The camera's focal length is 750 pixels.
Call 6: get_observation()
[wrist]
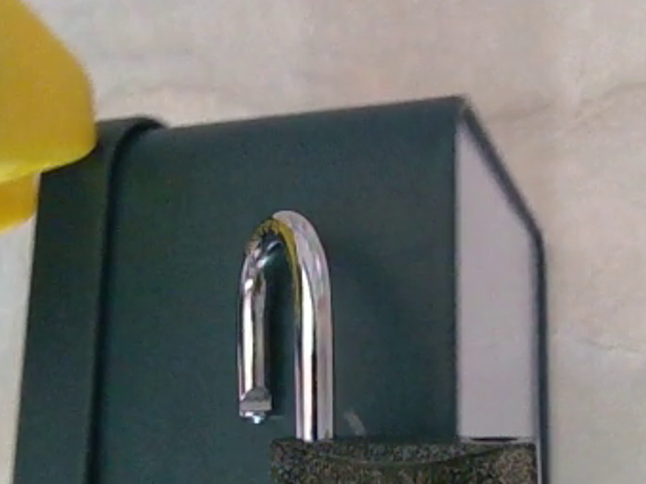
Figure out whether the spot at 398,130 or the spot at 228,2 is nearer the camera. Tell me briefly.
It's the spot at 398,130.
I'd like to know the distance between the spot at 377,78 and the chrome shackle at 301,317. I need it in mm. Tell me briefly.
approx 171 mm
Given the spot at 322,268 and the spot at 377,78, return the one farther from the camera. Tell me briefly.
Farther: the spot at 377,78
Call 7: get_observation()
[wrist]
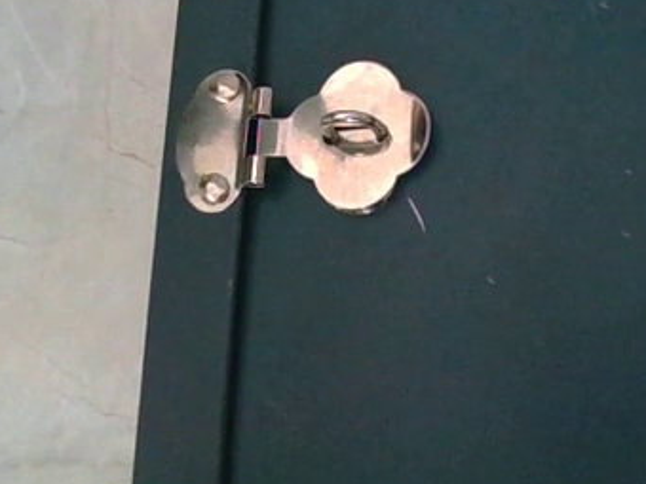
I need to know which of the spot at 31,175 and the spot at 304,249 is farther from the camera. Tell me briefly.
I'd go with the spot at 31,175.
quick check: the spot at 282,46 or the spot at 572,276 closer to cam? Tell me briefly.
It looks like the spot at 572,276 is nearer.
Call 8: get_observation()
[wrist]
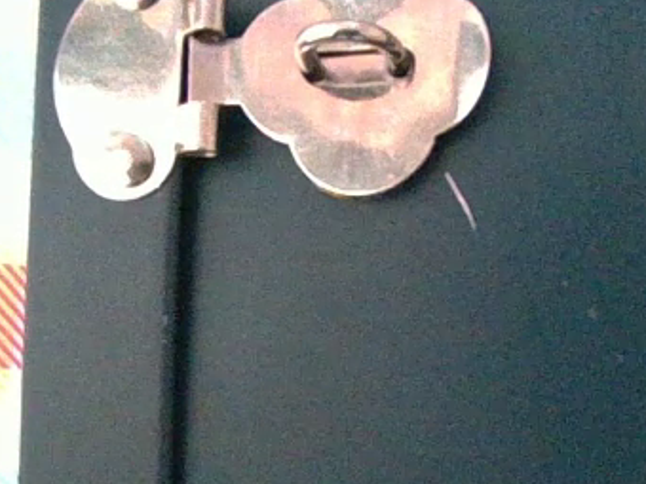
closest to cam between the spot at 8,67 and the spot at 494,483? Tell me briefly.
Pretty sure it's the spot at 494,483.
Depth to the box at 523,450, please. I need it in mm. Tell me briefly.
63 mm.
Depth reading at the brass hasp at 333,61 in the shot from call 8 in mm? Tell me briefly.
About 71 mm from the camera.
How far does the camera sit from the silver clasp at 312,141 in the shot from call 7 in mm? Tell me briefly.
Looks like 113 mm.
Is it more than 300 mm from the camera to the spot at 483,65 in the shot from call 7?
No
